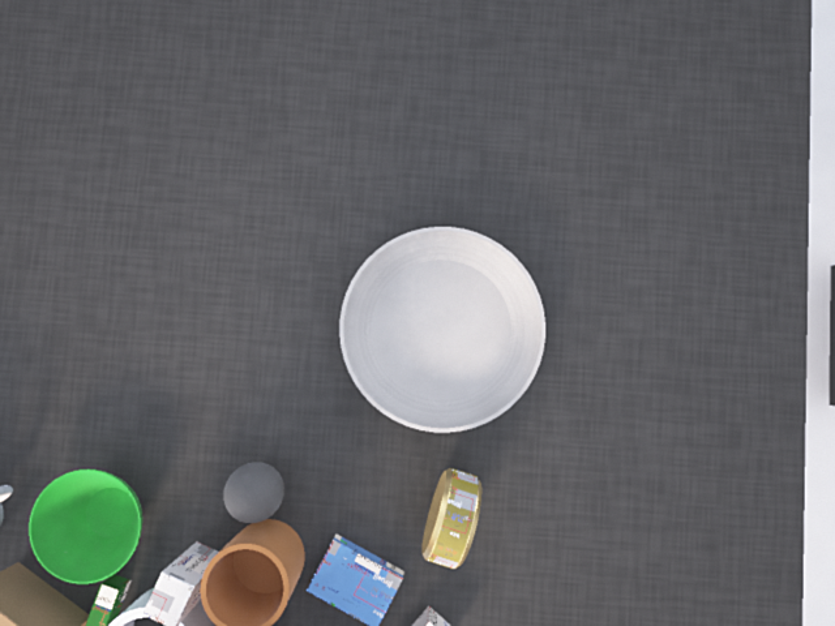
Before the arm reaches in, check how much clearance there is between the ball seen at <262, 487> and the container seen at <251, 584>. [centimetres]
0.6 cm
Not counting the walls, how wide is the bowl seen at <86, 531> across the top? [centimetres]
10.3 cm
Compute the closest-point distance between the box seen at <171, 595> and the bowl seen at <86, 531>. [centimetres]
4.1 cm
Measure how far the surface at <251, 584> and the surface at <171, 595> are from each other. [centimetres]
8.5 cm
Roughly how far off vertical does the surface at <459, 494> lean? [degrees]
46°
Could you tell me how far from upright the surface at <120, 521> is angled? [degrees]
90°
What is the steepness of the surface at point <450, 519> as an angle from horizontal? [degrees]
13°
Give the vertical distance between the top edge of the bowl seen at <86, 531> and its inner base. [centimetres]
4.1 cm
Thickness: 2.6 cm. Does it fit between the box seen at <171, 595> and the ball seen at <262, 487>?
Yes
